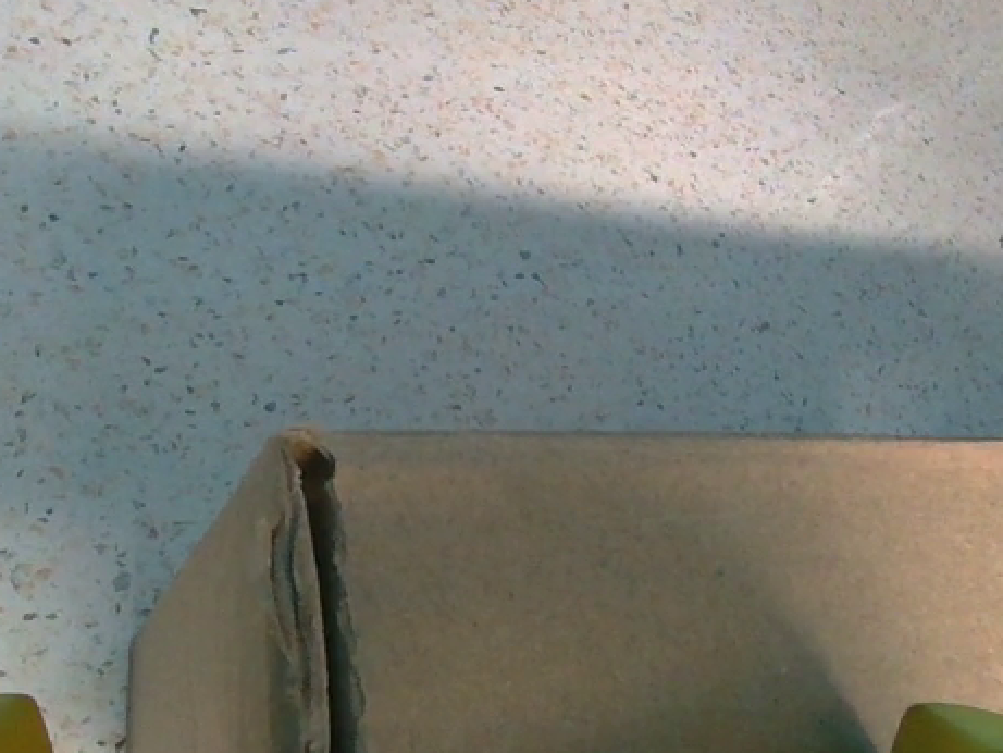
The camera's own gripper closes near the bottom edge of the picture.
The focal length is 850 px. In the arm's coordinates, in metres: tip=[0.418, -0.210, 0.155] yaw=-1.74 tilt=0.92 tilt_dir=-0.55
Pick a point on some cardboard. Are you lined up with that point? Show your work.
Cardboard: at (534, 693)
Where the gripper would land, going straight down: (466, 747)
Gap right in the picture ≈ -0.001 m
Gap up in the picture ≈ 0.005 m
Picture right, in the arm's axes = (cos(yaw), sin(yaw)) = (cos(-1.74), sin(-1.74)) = (-0.168, -0.986)
Picture up, in the arm's axes = (-sin(yaw), cos(yaw)) = (0.986, -0.168)
Move = gap right · picture right + gap up · picture up = -0.001 · (-0.168, -0.986) + 0.005 · (0.986, -0.168) = (0.005, 0.000) m
Goal = tip + move = (0.418, -0.210) + (0.005, 0.000) = (0.423, -0.210) m
Length of the move = √(0.005² + 0.000²) = 0.005 m
Lined up (within 0.02 m)? 0.005 < 0.02, so yes
